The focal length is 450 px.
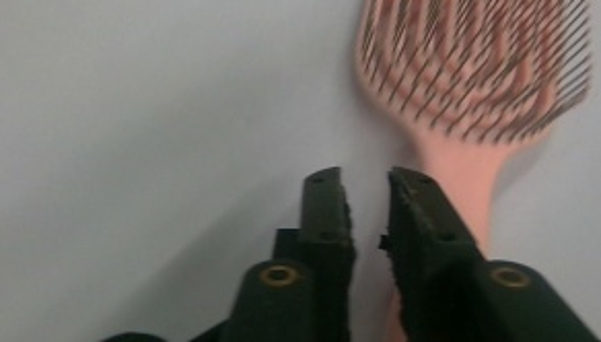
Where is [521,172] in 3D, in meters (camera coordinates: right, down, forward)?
(0.076, 0.000, 0.148)

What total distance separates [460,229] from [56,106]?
13.6 centimetres

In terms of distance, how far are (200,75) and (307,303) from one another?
0.11m

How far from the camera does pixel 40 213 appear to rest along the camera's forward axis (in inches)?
5.59

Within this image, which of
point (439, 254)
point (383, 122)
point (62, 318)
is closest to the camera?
point (439, 254)

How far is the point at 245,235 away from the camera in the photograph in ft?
0.46

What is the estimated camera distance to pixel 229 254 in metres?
0.14

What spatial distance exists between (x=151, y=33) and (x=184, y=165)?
0.167 feet

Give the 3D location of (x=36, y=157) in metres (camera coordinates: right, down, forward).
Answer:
(-0.084, -0.004, 0.147)

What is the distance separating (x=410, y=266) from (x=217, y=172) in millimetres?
81

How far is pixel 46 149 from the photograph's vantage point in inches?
5.84

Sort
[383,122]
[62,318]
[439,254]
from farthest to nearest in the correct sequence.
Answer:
[383,122] → [62,318] → [439,254]

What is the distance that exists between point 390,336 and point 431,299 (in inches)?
2.30

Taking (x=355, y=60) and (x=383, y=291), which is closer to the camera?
(x=383, y=291)

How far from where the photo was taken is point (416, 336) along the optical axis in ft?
0.25

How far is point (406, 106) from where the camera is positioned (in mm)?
145

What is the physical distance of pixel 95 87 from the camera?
15.5cm

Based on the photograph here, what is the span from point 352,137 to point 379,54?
0.099 ft

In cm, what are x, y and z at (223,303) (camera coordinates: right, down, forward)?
(-2.3, 4.0, 13.5)

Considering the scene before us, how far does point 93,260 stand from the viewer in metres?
0.14

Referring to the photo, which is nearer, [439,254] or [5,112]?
[439,254]

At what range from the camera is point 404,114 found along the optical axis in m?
0.14

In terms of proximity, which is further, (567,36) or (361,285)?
(567,36)
